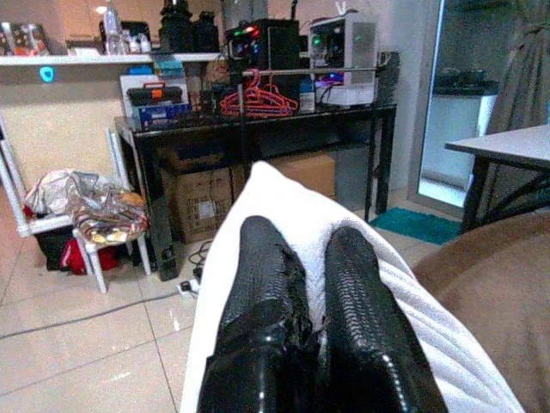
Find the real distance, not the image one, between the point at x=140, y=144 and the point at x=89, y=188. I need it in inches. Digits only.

12.5

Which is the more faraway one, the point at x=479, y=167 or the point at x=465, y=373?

point at x=479, y=167

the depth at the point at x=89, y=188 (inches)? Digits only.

57.3

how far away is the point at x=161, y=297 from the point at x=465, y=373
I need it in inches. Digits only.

59.1

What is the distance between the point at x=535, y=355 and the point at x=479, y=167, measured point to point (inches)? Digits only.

20.3

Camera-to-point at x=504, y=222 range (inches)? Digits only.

21.6

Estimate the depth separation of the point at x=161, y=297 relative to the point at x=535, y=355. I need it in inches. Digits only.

39.1

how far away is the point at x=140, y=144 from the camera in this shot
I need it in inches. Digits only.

53.3

